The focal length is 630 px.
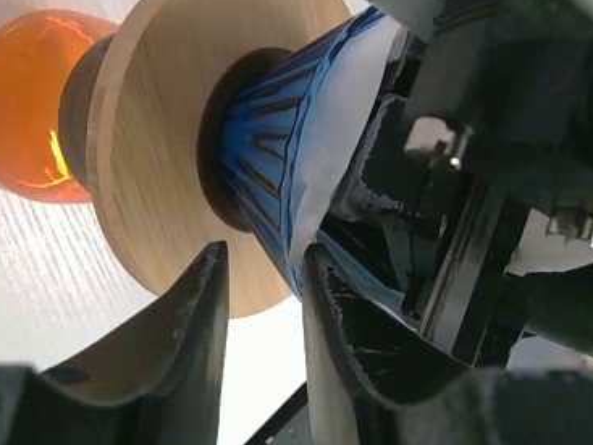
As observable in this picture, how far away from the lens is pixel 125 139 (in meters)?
0.17

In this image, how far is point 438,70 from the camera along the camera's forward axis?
7.3cm

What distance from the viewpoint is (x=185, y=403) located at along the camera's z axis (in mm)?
86

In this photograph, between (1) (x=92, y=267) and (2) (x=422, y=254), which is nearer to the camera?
(2) (x=422, y=254)

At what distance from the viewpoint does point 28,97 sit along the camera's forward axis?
0.26 metres

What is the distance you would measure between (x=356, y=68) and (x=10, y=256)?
0.21 metres

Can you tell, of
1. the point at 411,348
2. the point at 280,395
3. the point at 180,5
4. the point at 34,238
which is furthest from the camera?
the point at 280,395

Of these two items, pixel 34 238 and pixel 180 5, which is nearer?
pixel 180 5

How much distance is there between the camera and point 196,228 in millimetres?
194

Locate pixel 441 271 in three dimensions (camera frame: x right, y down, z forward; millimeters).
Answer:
(26, 8, 114)

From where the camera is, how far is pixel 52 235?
0.30 metres

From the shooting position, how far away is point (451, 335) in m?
0.11

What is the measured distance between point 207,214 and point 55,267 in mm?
147

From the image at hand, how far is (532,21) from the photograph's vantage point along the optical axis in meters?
0.07

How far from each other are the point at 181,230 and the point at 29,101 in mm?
112

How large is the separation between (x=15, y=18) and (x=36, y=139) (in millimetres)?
59

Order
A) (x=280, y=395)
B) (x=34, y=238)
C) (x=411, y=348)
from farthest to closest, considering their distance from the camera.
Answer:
(x=280, y=395), (x=34, y=238), (x=411, y=348)

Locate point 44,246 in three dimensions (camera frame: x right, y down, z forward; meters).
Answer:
(-0.122, 0.012, 0.301)

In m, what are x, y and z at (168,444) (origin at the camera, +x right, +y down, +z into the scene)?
(-0.015, 0.026, 0.074)

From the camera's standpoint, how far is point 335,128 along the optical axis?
6.00 inches

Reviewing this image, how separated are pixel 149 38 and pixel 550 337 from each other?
12.5cm

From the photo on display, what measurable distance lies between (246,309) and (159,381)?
0.14m

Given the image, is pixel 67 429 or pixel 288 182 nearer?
pixel 67 429
